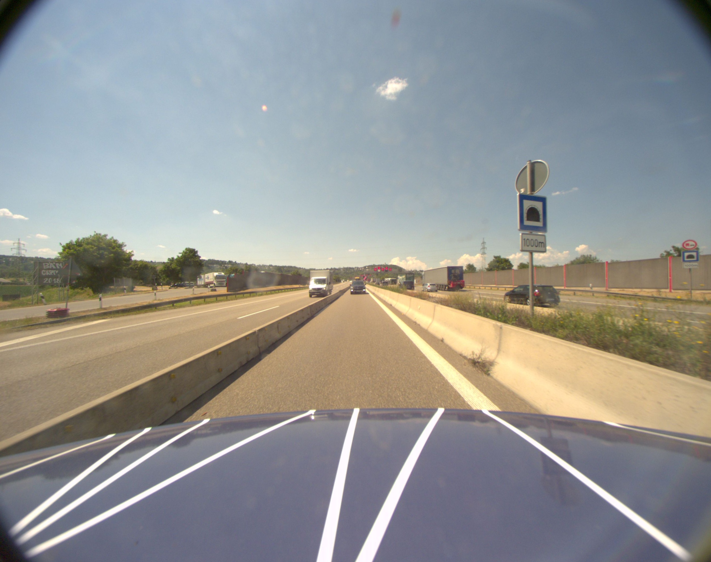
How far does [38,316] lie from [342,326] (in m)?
19.6

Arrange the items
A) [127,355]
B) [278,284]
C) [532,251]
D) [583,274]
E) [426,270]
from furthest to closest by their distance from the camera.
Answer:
[278,284] > [426,270] > [583,274] > [127,355] > [532,251]

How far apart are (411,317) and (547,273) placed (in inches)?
1596

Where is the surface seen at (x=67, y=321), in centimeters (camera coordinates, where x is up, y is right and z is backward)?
(-181, -1400, -1207)

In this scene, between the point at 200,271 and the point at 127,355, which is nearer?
the point at 127,355

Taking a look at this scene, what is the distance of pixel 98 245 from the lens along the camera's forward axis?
3569 centimetres

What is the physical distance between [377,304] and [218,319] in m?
9.77

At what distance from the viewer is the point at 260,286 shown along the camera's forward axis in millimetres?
54418

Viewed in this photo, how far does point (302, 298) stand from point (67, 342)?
18.7 m

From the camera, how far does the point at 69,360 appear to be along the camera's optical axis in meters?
6.06

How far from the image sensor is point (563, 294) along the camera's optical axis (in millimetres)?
14221

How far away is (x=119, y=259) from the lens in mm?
36898

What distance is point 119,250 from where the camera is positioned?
3728 centimetres

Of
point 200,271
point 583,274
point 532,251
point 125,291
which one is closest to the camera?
point 532,251

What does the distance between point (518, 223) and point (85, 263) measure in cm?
4987

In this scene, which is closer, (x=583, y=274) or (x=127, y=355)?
(x=127, y=355)

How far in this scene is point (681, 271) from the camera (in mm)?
23003

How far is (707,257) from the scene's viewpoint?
2135 centimetres

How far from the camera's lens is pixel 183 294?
1308 inches

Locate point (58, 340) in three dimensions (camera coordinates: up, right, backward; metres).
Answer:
(-1.93, -10.09, -8.44)

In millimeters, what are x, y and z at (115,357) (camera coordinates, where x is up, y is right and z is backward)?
(-1826, -5999, -6213)

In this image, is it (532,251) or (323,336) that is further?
(323,336)

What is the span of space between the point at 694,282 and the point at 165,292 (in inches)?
2330
